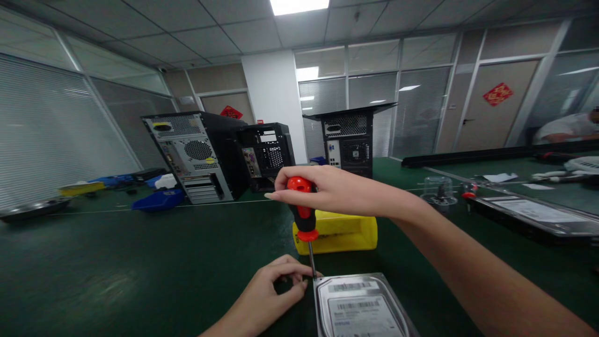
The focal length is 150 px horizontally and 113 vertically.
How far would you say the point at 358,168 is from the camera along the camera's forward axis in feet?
1.82

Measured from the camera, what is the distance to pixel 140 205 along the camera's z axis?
1.849ft

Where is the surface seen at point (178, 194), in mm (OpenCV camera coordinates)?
(-486, 141, 569)

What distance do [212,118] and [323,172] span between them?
0.60m

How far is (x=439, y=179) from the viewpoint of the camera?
0.39m

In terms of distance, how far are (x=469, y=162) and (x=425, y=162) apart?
0.20m

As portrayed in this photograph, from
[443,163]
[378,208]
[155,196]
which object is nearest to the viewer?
[378,208]

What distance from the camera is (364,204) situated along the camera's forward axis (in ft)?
0.38

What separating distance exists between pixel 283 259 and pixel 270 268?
3.0cm

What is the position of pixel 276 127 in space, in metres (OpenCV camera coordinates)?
(-0.095, -0.191, 0.518)

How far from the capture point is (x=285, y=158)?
579mm

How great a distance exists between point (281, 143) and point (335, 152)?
0.672 feet

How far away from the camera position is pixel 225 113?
3124mm

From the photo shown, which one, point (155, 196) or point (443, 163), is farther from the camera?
point (443, 163)

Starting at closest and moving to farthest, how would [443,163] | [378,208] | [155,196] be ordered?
[378,208]
[155,196]
[443,163]

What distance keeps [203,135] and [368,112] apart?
54.3 cm

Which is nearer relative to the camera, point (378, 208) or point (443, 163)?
point (378, 208)

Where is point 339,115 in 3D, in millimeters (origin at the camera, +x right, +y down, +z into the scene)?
(121, -234, 489)

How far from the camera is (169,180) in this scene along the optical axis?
829mm

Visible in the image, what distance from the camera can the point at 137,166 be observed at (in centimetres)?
261.6

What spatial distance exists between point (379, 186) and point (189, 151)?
0.59 metres

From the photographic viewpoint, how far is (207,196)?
568 mm
